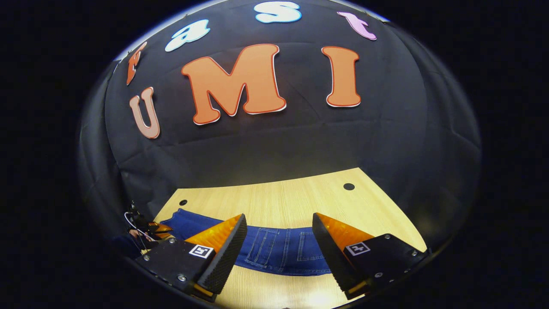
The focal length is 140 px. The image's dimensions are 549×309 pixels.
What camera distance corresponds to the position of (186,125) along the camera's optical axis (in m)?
0.46

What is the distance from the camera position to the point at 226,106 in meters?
0.43

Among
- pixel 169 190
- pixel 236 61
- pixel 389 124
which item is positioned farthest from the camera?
pixel 169 190

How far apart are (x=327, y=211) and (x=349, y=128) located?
1.257 feet

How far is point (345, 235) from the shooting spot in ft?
0.29

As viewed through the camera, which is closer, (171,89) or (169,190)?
(171,89)

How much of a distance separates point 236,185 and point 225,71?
58.6cm

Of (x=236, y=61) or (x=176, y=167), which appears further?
(x=176, y=167)

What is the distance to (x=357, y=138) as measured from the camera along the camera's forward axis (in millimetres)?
528

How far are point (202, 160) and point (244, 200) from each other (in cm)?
28.6

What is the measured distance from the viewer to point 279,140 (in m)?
0.53

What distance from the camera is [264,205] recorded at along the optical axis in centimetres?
53.5

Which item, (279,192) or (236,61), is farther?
(279,192)

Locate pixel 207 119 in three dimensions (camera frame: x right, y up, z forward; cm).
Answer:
(-25.5, 16.5, 45.2)

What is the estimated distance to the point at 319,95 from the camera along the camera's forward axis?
0.42 meters

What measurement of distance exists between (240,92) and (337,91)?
1.108 ft

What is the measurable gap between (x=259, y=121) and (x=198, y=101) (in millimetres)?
247

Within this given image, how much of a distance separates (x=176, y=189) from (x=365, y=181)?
1.09 meters

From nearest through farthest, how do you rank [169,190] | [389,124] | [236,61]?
[236,61] < [389,124] < [169,190]

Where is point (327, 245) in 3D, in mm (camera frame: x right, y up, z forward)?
(45, -86, 91)

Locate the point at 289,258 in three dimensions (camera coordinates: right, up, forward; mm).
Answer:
(37, -298, 267)

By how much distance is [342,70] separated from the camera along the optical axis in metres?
0.35

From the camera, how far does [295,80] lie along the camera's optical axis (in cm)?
38.6
